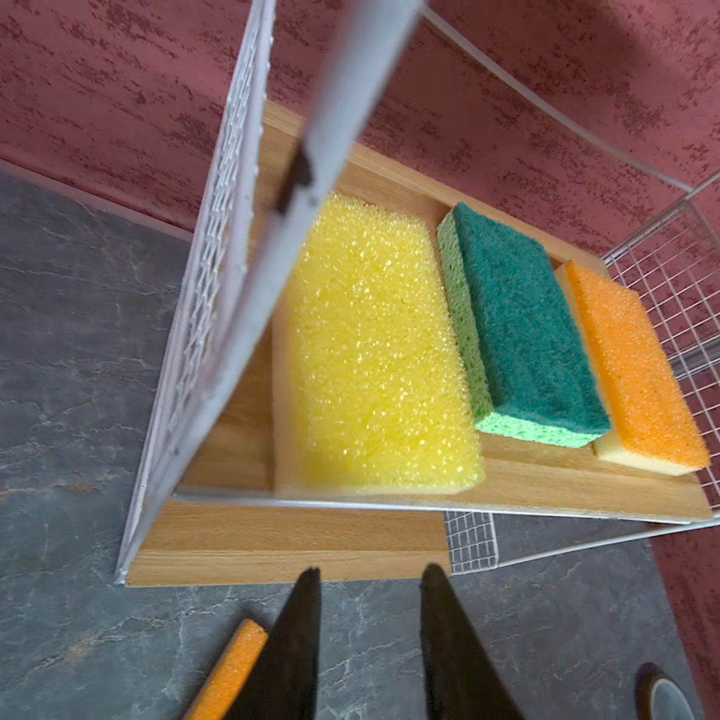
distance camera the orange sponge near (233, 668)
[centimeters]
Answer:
28.3 cm
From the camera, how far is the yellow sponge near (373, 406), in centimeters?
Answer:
13.0 cm
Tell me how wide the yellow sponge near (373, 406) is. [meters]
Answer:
0.069 m
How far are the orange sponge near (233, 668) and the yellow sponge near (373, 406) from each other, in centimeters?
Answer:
26.1 cm
